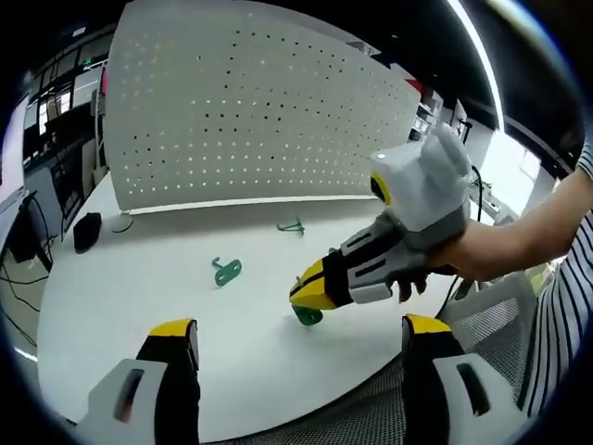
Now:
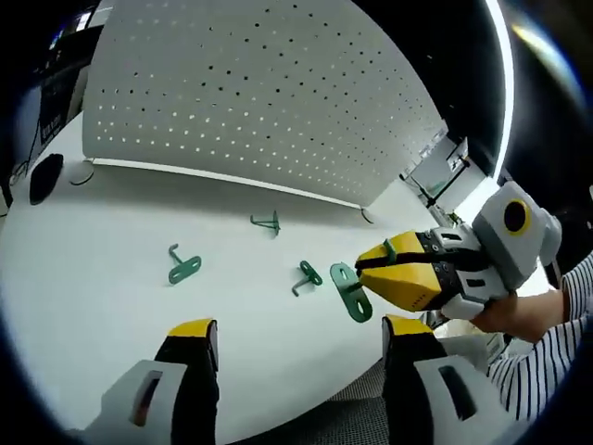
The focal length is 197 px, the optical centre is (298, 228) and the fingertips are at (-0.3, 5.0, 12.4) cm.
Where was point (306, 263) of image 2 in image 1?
[333, 249]
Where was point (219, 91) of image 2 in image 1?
[220, 132]
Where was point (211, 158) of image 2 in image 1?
[231, 188]
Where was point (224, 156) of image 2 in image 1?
[242, 183]
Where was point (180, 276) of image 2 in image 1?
[225, 279]
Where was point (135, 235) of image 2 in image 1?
[180, 257]
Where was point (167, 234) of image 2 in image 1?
[207, 252]
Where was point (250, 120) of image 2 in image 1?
[253, 147]
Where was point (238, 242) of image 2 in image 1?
[270, 246]
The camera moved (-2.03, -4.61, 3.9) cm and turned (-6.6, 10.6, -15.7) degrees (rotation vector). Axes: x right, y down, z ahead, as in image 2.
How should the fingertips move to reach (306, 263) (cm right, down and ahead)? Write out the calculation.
In image 1: (333, 249)
Lens distortion: small
Without the rotation = (333, 249) rotated by (6.6, -10.6, 15.7) degrees = (293, 230)
Parallax in y = 230 - 263 = -33 px
Pixels from centre = 230 - 228 = 2 px
Depth = (focal length * move down - pixels from centre * move ahead) / parallax = (197 * (-4.61) - 2 * 3.9) / (-33) = (-908.17 - 7.8) / (-33) = -915.97 / (-33) = 27.8 cm
Right of the camera = (x - centre x) * depth / focal length = (306 - 298) * 27.8 / 197 = 1.1 cm
Down from the camera = (y - centre y) * depth / focal length = (263 - 228) * 27.8 / 197 = 4.9 cm
From the fingertips = (right, down, depth) - fingertips = (1.1, 4.9, 27.8) - (-0.3, 5.0, 12.4) = (1.4, -0.1, 15.4) cm
Is that point where the fingertips would close? no
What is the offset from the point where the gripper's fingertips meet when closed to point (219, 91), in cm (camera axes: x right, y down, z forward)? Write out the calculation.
In image 1: (220, 132)
Lens distortion: too large to triangulate
Estimated depth ~ 20.1 cm
Right of the camera ~ -10.6 cm
Down from the camera ~ -18.5 cm
From the fingertips = (right, down, depth) - fingertips = (-10.6, -18.5, 20.1) - (-0.3, 5.0, 12.4) = (-10.3, -23.5, 7.7) cm
Is that point where the fingertips would close? no
